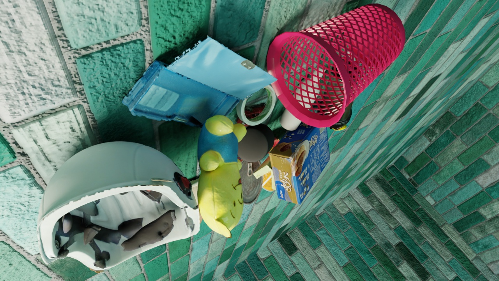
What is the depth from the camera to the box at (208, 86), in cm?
59.9
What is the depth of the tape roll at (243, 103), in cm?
74.2
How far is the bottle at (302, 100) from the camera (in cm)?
85.8
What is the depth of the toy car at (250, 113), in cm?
80.4
